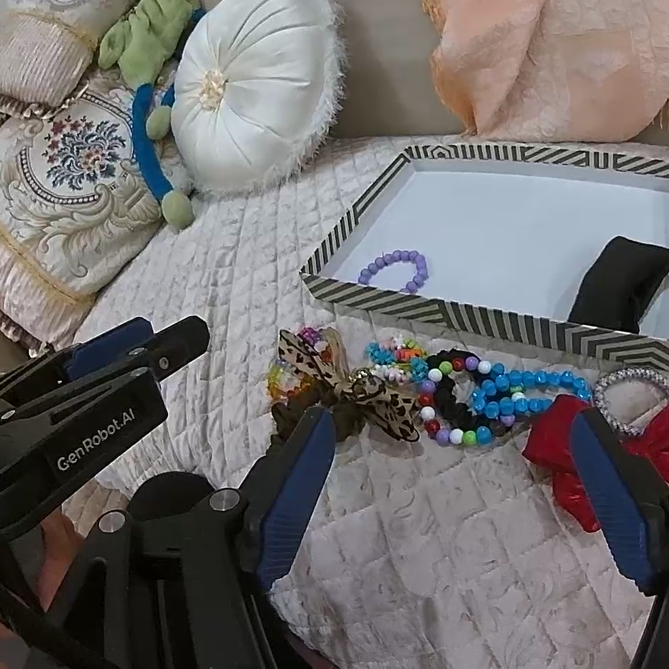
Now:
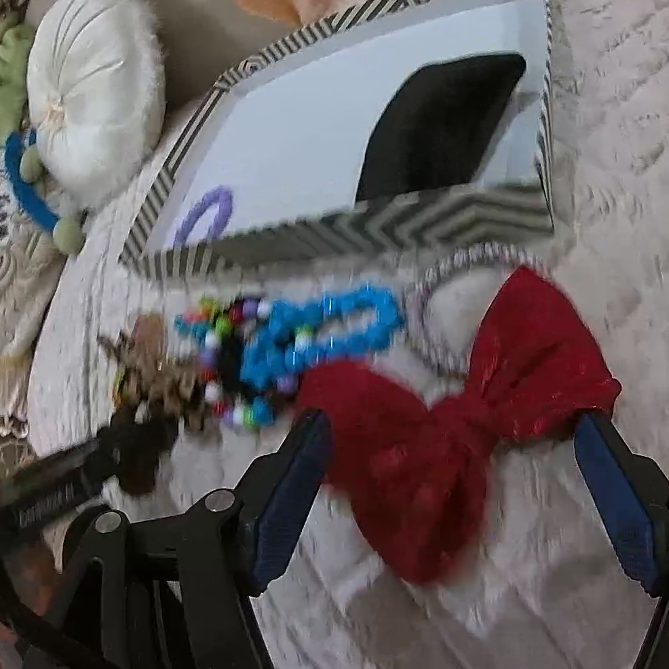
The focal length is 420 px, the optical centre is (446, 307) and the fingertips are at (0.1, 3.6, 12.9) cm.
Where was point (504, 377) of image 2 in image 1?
[659, 446]
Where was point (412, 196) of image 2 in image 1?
[623, 333]
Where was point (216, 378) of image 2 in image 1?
[432, 405]
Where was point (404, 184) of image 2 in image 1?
[617, 322]
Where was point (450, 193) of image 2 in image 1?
[646, 338]
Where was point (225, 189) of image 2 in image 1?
[420, 255]
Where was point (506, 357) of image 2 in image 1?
[664, 438]
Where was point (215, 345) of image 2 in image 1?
[437, 380]
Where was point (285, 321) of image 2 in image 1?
[509, 379]
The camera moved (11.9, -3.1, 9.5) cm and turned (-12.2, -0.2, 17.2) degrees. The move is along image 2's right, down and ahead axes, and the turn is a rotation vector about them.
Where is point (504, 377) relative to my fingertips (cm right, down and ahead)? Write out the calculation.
Same point in image 1: (659, 446)
Lens distortion: too large to triangulate
Estimated depth: about 12.6 cm
Right of the camera = (x - centre x) * depth / focal length = (504 - 446) * 12.6 / 420 = 1.7 cm
Down from the camera = (y - centre y) * depth / focal length = (377 - 307) * 12.6 / 420 = 2.1 cm
Offset = (right, down, depth) - fingertips = (1.7, 2.1, 12.6) - (0.1, 3.6, 12.9) = (1.6, -1.5, -0.3) cm
Between the fingers? maybe
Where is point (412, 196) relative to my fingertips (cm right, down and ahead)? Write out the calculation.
Same point in image 1: (623, 333)
Lens distortion: too large to triangulate
Estimated depth: about 15.3 cm
Right of the camera: about -1.3 cm
Down from the camera: about -4.2 cm
Offset = (right, down, depth) - fingertips = (-1.3, -4.2, 15.3) - (0.1, 3.6, 12.9) = (-1.4, -7.8, 2.4) cm
Between the fingers? no
